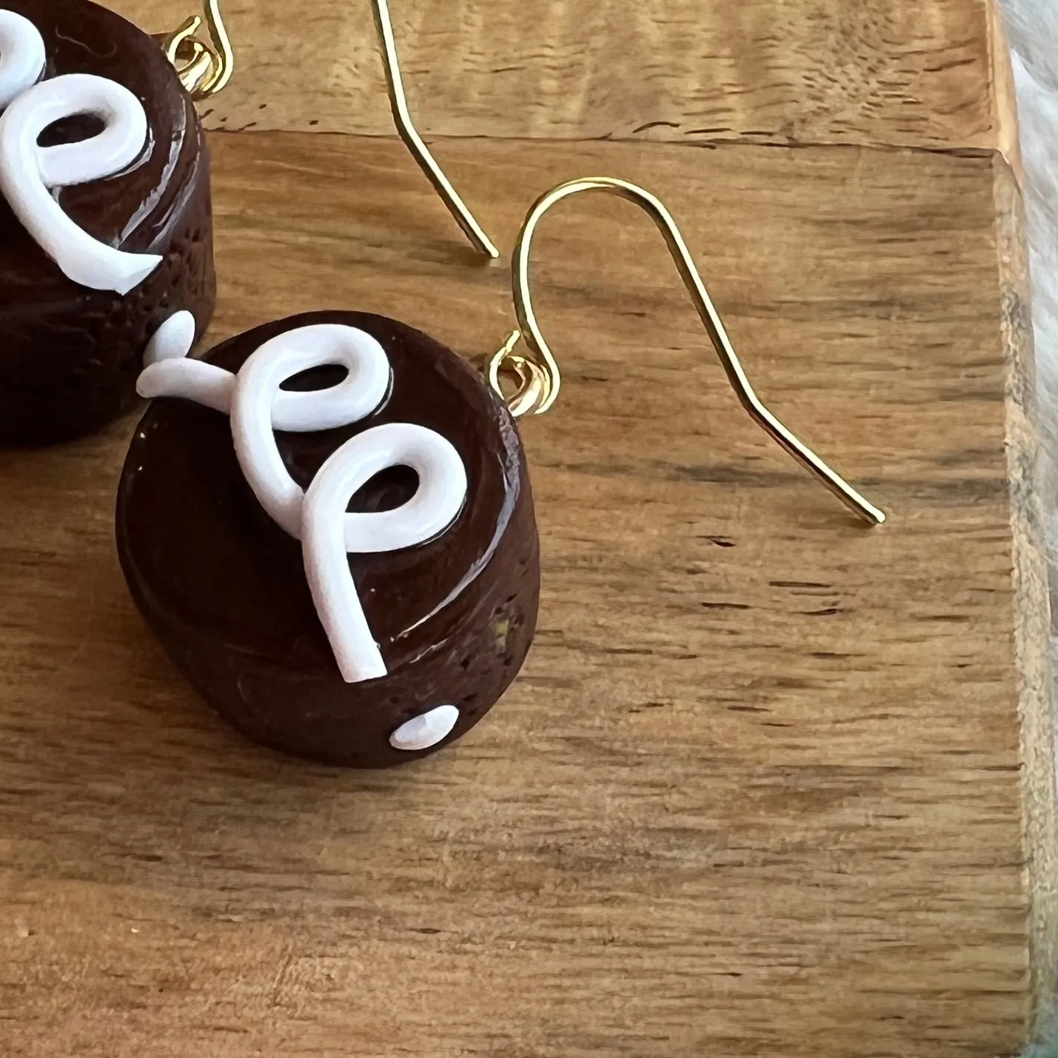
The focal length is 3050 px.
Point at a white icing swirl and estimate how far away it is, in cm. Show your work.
Position in the image: (339, 474)
Endpoints: (189, 313), (452, 722)
Size in pixels = √((452 - 189)² + (722 - 313)²) = 486 px
True size ≈ 1.7 cm
Depth = focal length × true size / size in pixels = 3050 × 1.7 / 486 = 10.7 cm
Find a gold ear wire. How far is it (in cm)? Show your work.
Position in the image: (542, 366)
Endpoints: (512, 259), (882, 510)
Size in pixels = √((882 - 512)² + (510 - 259)²) = 447 px
True size ≈ 1.8 cm
Depth = focal length × true size / size in pixels = 3050 × 1.8 / 447 = 12.3 cm
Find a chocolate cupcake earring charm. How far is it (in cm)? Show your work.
Position in the image: (330, 519)
Endpoints: (223, 716), (568, 178)
Size in pixels = √((568 - 223)² + (716 - 178)²) = 639 px
True size ≈ 2.3 cm
Depth = focal length × true size / size in pixels = 3050 × 2.3 / 639 = 11.0 cm
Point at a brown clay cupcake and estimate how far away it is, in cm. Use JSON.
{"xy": [16, 212], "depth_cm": 11.2}
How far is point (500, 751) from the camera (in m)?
0.119
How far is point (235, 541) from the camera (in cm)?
11.0
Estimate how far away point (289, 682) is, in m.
0.110
